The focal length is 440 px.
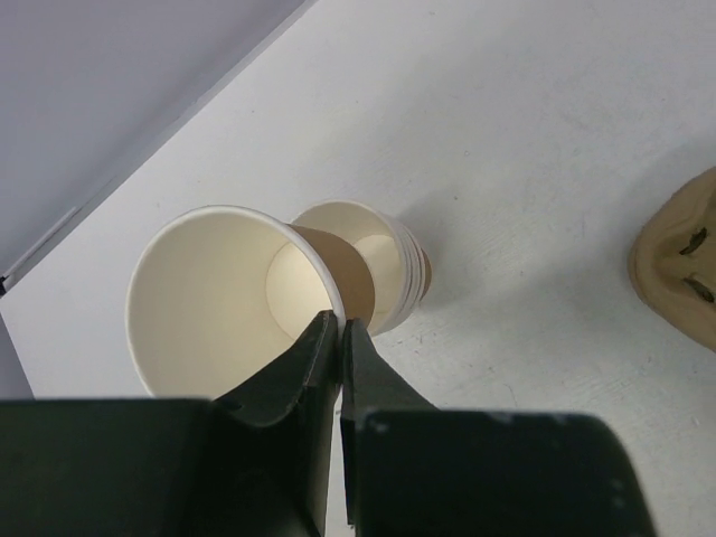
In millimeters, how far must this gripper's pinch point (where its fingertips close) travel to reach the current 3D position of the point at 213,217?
60

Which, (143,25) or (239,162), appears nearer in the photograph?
(143,25)

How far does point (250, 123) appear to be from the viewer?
453mm

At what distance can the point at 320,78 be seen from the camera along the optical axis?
424 mm

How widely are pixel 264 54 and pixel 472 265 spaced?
30.0 cm

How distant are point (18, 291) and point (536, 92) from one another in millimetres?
662

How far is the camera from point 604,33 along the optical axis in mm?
334

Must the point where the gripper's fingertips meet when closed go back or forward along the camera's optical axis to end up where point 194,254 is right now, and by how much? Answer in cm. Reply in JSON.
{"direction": "forward", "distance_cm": 2.7}

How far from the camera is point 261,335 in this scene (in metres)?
0.215

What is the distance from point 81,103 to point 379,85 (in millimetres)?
280

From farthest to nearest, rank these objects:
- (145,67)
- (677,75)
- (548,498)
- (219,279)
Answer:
(145,67) → (677,75) → (219,279) → (548,498)

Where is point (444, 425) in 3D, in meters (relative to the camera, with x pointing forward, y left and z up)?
(0.032, -0.007, -0.011)

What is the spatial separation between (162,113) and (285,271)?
353 mm

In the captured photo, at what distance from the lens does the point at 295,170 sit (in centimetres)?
43.4

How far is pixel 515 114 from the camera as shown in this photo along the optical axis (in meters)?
0.359

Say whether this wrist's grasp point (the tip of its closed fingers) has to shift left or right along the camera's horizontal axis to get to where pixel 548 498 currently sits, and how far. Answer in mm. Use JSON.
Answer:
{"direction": "right", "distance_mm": 18}

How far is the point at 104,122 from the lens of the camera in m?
0.442

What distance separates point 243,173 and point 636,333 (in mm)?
382

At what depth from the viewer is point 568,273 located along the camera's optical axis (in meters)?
0.345

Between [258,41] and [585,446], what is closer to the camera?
[585,446]

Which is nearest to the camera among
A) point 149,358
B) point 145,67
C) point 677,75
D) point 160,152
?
point 149,358

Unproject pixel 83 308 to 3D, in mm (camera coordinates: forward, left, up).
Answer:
(540, 337, -43)

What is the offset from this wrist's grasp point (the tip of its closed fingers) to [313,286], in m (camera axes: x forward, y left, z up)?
(0.067, 0.016, 0.011)

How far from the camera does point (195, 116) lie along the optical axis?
48.0cm

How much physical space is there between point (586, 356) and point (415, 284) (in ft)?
0.512

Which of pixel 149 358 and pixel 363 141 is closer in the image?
pixel 149 358

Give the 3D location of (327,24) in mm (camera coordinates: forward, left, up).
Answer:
(420, 27, 240)
